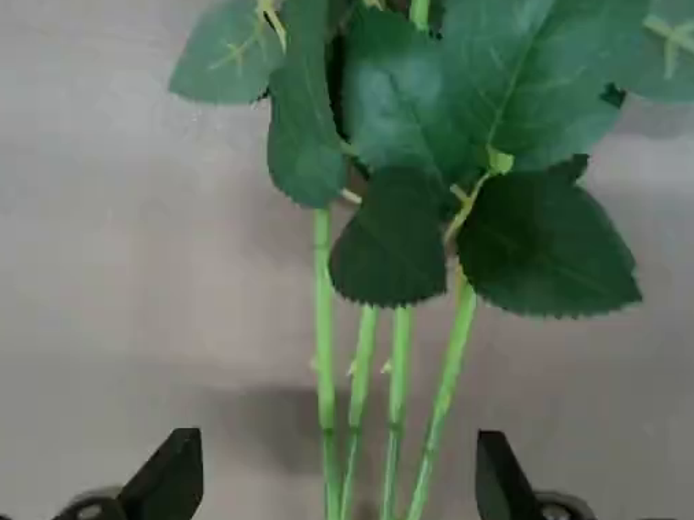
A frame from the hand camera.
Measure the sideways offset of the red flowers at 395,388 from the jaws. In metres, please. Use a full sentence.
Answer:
Laterally, the red flowers at 395,388 lies away from the gripper tips by 0.017 metres right.
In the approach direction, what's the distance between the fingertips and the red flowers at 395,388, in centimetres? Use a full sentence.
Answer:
The gripper's remaining advance to be level with the red flowers at 395,388 is 3.1 centimetres.
